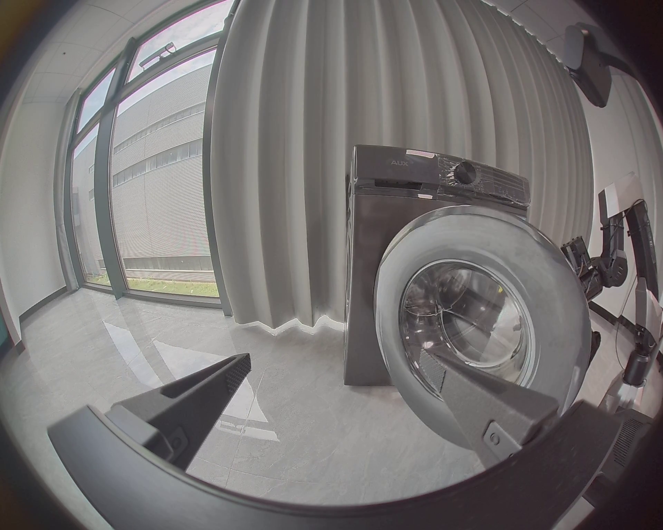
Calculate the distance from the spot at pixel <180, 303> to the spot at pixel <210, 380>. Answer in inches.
65
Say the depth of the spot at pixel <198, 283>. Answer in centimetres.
125
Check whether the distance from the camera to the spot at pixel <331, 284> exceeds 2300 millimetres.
no
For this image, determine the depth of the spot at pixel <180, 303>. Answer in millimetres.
1177
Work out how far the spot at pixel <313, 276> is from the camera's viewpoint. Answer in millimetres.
918
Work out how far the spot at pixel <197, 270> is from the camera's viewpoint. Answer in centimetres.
122
